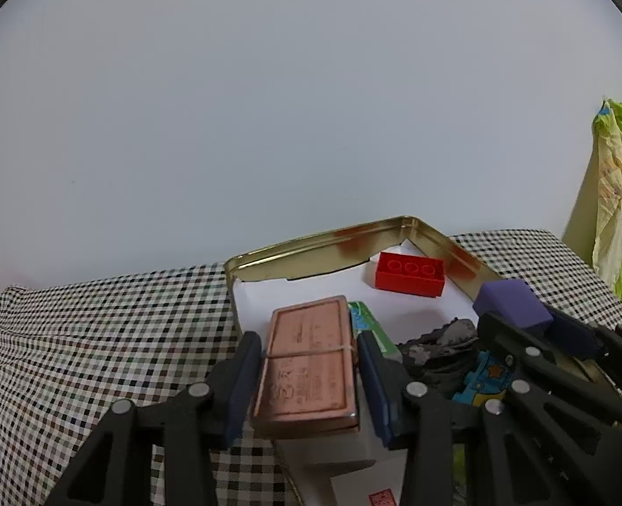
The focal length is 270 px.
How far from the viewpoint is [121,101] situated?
20.2 cm

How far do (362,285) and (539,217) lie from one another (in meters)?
0.33

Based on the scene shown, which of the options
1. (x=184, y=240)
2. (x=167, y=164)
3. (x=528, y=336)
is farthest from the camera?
(x=184, y=240)

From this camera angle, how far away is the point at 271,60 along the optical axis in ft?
0.67

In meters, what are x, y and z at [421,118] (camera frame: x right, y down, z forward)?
(0.114, -0.140, 0.242)

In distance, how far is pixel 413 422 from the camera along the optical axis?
0.06 m

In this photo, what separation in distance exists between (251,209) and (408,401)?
0.838 feet

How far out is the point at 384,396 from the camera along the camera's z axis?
0.237 feet

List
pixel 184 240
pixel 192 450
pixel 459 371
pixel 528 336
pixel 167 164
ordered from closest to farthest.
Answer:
1. pixel 192 450
2. pixel 528 336
3. pixel 459 371
4. pixel 167 164
5. pixel 184 240

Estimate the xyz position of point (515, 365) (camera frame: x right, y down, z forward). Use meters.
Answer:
(0.079, 0.042, 0.077)

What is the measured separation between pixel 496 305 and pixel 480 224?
261 millimetres

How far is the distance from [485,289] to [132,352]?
26.6 cm

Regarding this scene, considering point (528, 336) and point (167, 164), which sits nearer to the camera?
point (528, 336)

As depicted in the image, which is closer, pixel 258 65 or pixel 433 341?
pixel 433 341

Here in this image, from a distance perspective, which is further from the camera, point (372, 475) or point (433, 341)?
point (433, 341)

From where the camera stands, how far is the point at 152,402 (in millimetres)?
154

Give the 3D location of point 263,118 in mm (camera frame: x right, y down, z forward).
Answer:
(-45, -130, 236)

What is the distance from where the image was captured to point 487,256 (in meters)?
0.28

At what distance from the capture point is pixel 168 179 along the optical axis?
0.850 ft

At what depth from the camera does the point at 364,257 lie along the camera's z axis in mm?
265

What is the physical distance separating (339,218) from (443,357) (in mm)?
202

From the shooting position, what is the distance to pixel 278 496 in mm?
103

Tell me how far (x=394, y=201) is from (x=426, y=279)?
118 mm
